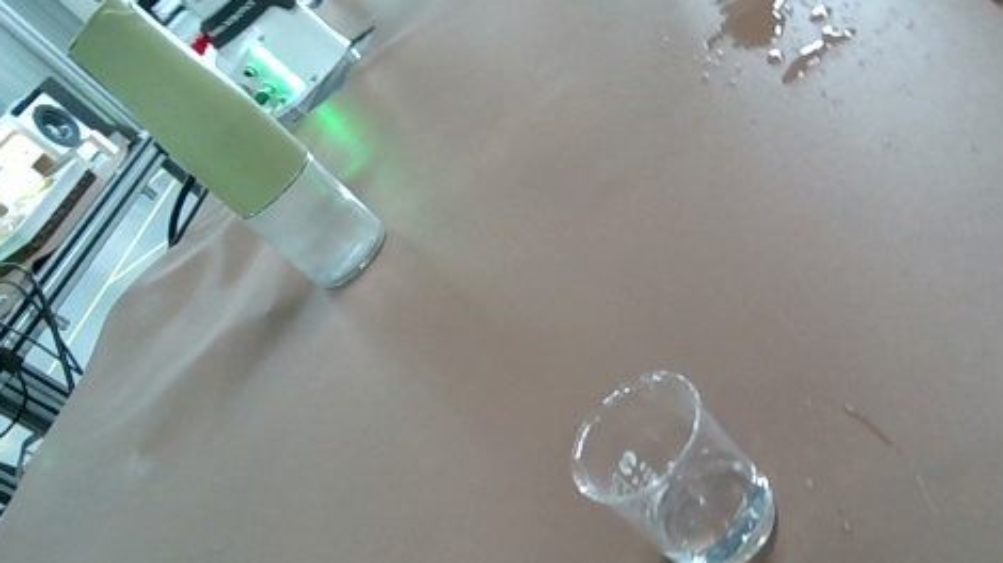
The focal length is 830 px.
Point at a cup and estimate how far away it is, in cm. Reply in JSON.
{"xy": [662, 497], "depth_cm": 25.2}
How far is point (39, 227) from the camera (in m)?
1.72
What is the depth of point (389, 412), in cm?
48.0
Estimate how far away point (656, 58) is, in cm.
58.2
